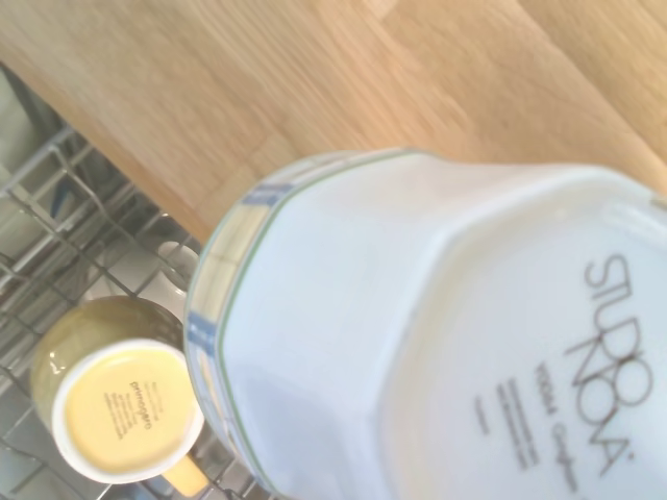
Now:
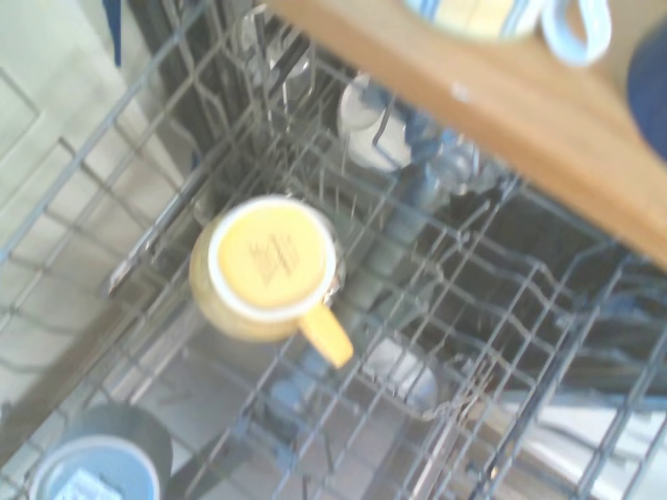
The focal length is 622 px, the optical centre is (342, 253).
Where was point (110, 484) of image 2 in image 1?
out of view
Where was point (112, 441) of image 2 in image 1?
out of view
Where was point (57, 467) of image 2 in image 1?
out of view
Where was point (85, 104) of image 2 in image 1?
out of view
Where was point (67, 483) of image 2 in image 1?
out of view
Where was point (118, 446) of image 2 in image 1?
out of view
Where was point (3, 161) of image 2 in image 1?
out of view
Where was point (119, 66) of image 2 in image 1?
out of view
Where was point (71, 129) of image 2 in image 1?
out of view
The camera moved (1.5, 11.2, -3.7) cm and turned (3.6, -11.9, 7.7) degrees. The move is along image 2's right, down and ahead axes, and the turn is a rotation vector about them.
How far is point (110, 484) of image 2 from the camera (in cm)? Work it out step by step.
In image 1: out of view, so can't triangulate
Depth by eye ≈ 38.1 cm
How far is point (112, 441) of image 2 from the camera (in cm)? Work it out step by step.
In image 1: out of view, so can't triangulate
Depth by eye ≈ 38.7 cm
